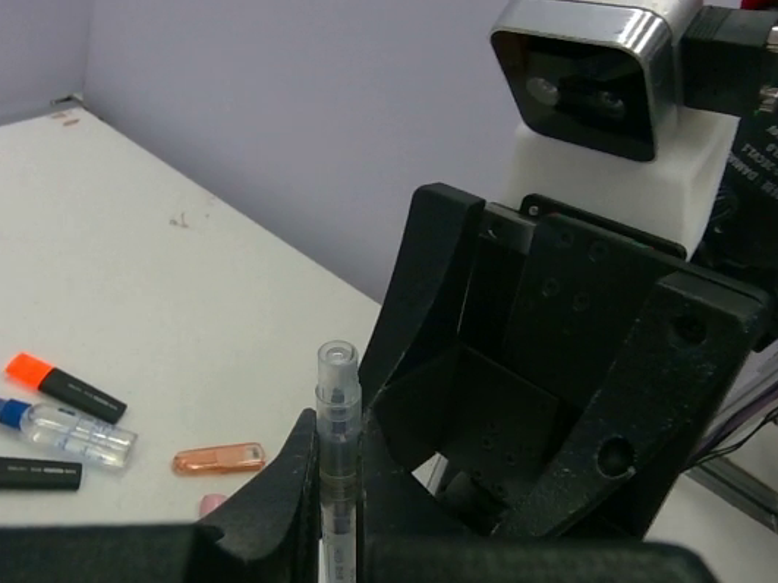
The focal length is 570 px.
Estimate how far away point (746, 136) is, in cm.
17.5
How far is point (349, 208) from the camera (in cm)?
81.1
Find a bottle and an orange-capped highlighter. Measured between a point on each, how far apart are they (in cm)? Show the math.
Bottle: pixel (63, 429), depth ~ 47.5 cm
Orange-capped highlighter: pixel (41, 377), depth ~ 50.9 cm
Difference in the image plane ~ 5.7 cm
Depth difference = 50.9 - 47.5 = 3.4 cm
Total distance = sqrt(difference in the image plane**2 + depth difference**2) = sqrt(5.7**2 + 3.4**2) = 6.6 cm
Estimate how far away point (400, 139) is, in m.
0.735
